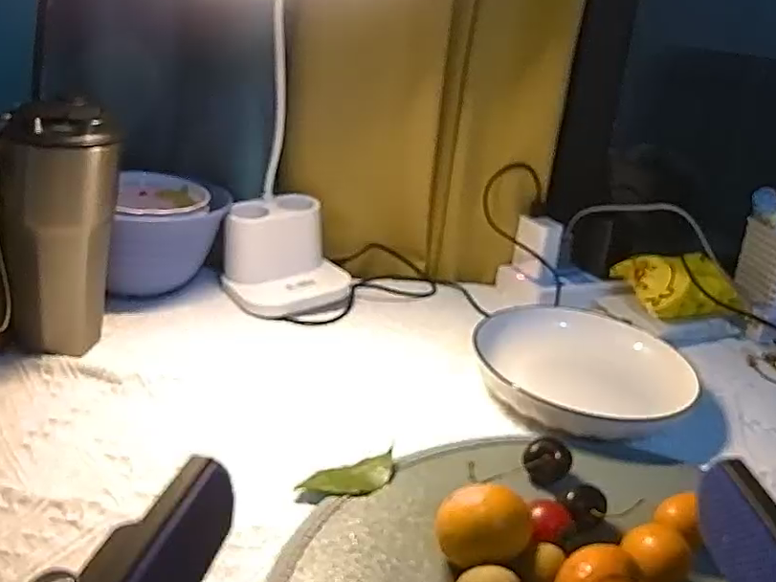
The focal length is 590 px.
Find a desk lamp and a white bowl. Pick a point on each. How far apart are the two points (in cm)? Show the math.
Desk lamp: at (276, 270), depth ≈ 49.7 cm
White bowl: at (585, 373), depth ≈ 45.7 cm
Gap across the image ≈ 27.4 cm
Depth gap = 49.7 - 45.7 = 4.0 cm
Distance = √(gap across the image² + depth gap²) = √(27.4² + 4.0²) = 27.7 cm
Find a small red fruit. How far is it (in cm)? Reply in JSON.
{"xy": [552, 521], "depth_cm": 26.5}
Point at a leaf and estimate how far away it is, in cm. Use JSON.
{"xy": [361, 478], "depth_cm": 30.3}
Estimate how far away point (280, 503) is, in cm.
27.6
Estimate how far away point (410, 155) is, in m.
0.53
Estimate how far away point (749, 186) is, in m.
0.82
